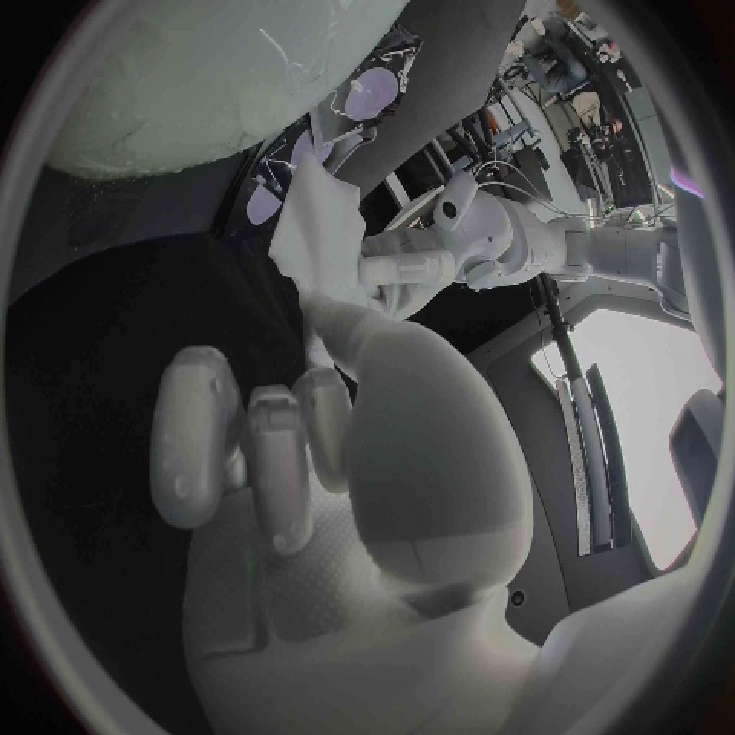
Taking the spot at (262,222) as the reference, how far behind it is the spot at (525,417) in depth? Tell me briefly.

I'd say 110 cm.

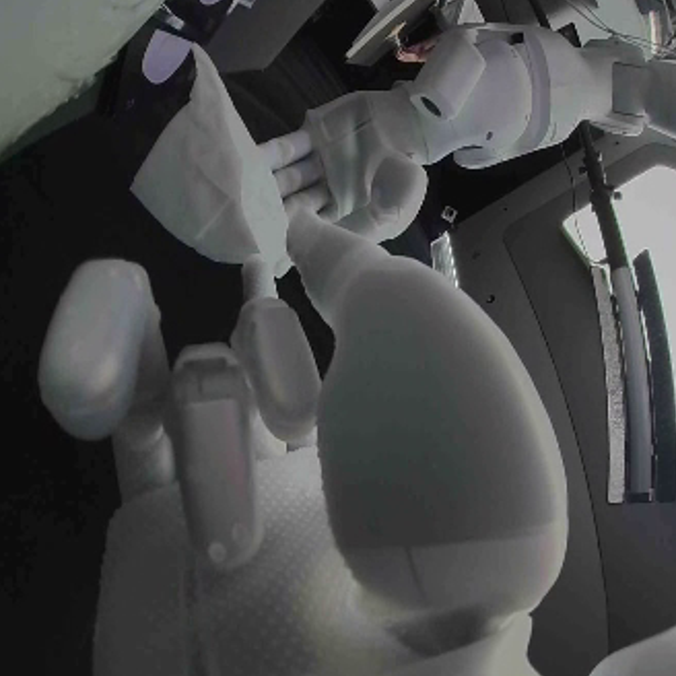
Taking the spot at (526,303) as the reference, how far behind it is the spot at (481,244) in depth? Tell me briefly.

I'd say 66 cm.

